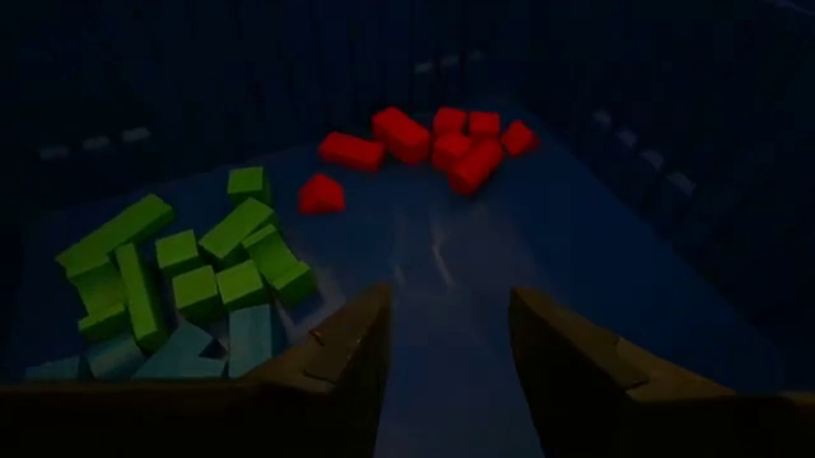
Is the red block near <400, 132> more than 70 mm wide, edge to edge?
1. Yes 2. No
2
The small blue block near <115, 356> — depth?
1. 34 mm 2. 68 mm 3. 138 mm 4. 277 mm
4
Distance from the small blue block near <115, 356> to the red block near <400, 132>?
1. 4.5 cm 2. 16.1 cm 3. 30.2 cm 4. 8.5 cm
3
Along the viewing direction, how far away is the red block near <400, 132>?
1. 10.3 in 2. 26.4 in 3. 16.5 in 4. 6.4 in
3
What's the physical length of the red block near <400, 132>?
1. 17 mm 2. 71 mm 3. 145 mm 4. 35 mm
2
